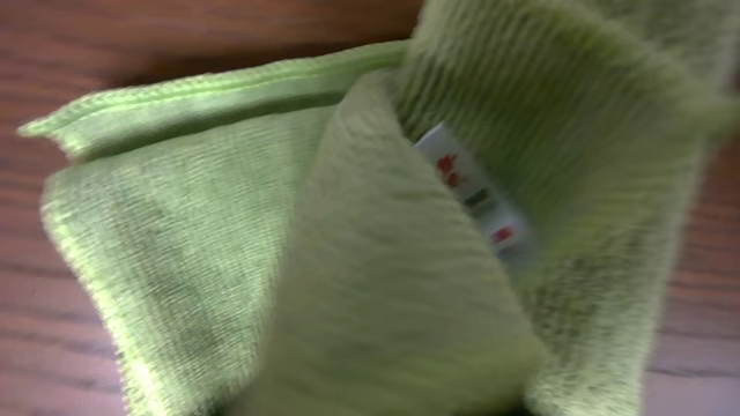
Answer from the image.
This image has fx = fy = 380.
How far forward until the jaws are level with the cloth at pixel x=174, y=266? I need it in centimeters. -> 1.4
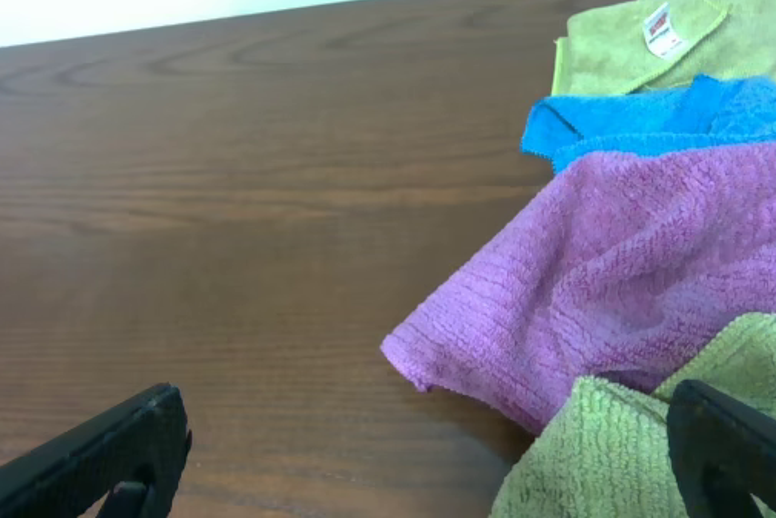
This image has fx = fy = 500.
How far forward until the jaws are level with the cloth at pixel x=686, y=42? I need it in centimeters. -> 29.3
